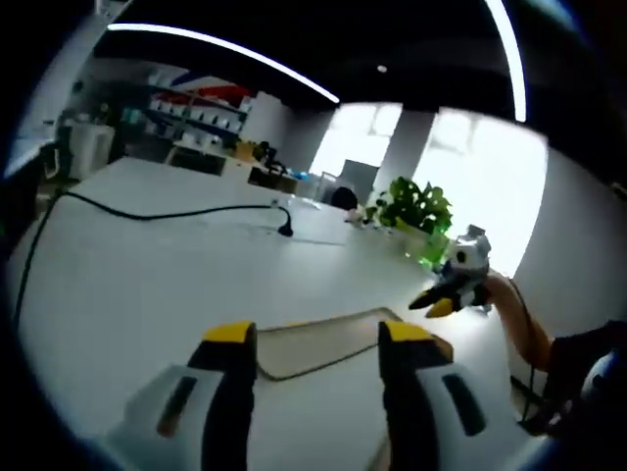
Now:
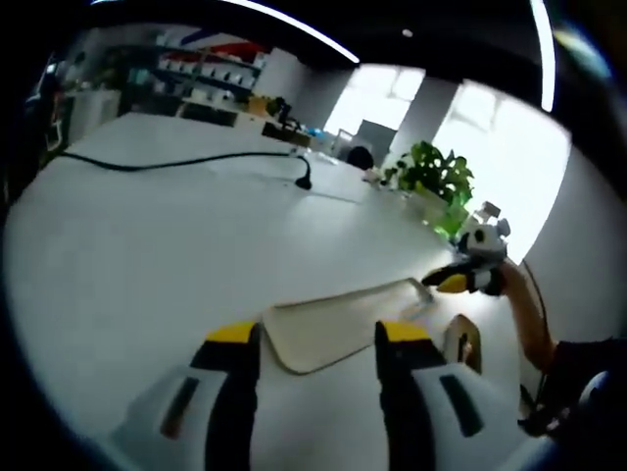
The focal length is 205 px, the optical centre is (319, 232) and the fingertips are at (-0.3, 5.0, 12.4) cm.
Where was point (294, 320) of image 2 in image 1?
[279, 342]
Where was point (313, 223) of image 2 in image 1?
[296, 264]
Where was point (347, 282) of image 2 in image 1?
[326, 312]
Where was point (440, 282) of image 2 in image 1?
[426, 306]
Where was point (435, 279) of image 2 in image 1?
[421, 303]
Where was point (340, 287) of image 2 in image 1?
[322, 315]
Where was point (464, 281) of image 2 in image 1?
[450, 304]
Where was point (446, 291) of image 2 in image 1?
[433, 317]
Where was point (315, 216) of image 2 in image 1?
[298, 258]
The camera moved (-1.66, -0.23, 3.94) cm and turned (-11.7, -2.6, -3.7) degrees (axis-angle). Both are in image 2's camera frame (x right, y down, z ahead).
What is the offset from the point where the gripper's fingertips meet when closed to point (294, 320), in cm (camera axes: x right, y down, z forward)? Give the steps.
Same point in image 1: (279, 342)
Lens distortion: too large to triangulate
Depth by eye ≈ 14.5 cm
Right of the camera ≈ -1.9 cm
Down from the camera ≈ 6.7 cm
From the fingertips = (right, down, depth) - fingertips = (-1.9, 6.7, 14.5) - (-0.3, 5.0, 12.4) = (-1.6, 1.7, 2.1) cm
Between the fingers? no
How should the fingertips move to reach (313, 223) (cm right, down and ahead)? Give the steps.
Same point in image 1: (296, 264)
Lens distortion: small
Corrected for the turn = (296, 264) rotated by (11.7, 2.6, 3.7) degrees = (305, 221)
Disparity in x = 305 - 313 = -8 px, too small to triangulate
Depth by eye ≈ 30.0 cm
Right of the camera = (x - centre x) · depth / focal length = (313 - 319) · 30.0 / 205 = -0.9 cm
Down from the camera = (y - centre y) · depth / focal length = (223 - 232) · 30.0 / 205 = -1.3 cm
From the fingertips = (right, down, depth) - fingertips = (-0.9, -1.3, 30.0) - (-0.3, 5.0, 12.4) = (-0.6, -6.3, 17.6) cm
Between the fingers? no
